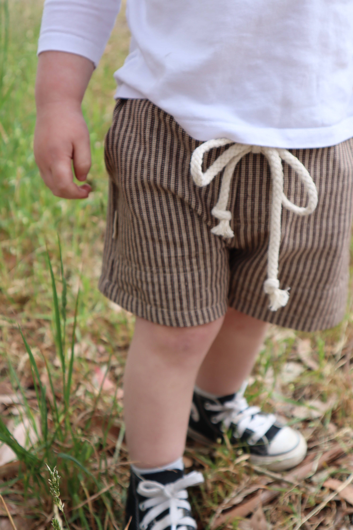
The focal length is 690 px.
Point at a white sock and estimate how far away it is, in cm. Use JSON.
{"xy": [161, 468], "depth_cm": 69.8}
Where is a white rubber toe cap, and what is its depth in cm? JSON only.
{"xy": [283, 451], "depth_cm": 79.0}
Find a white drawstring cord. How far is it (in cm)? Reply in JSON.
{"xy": [277, 198], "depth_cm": 60.9}
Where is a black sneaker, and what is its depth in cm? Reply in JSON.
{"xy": [246, 429], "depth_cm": 80.5}
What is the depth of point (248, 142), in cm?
59.4
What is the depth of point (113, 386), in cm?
87.9
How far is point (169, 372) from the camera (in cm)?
67.4
